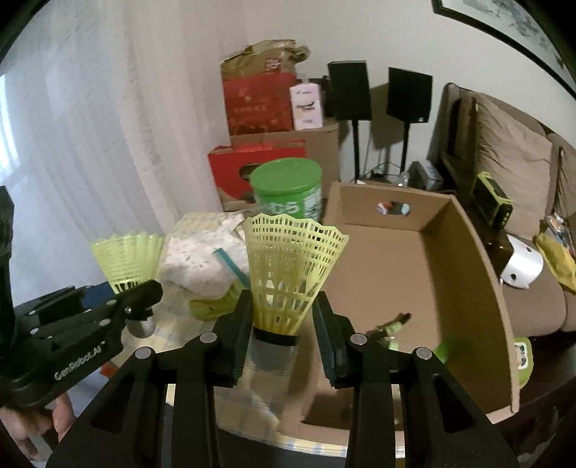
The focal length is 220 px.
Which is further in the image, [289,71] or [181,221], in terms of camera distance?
[289,71]

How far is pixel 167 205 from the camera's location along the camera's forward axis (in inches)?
18.79

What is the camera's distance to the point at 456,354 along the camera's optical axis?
0.640ft

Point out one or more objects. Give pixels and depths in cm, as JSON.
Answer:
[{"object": "open brown cardboard box", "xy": [461, 274], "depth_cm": 25.2}, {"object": "green clip", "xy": [212, 306], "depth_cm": 28.1}, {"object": "teal stick", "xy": [230, 266], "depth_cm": 35.6}]

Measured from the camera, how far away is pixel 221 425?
0.181 meters

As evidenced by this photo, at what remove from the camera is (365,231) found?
1.301 feet

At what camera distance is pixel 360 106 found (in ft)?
2.089

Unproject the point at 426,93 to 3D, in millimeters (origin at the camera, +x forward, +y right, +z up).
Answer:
(587, 561, 568)

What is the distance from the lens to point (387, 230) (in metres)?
0.390

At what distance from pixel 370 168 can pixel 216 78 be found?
84.8 centimetres

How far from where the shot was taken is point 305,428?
11.7 centimetres

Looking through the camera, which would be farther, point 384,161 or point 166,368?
point 384,161

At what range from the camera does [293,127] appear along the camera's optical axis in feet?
2.278

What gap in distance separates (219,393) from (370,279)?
26.7 centimetres

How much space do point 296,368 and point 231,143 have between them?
74.2 cm

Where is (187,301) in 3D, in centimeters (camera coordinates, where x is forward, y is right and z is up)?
(32.8, -15.4, -10.1)

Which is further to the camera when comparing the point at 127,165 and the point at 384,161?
the point at 384,161

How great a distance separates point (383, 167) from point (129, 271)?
46.00 inches
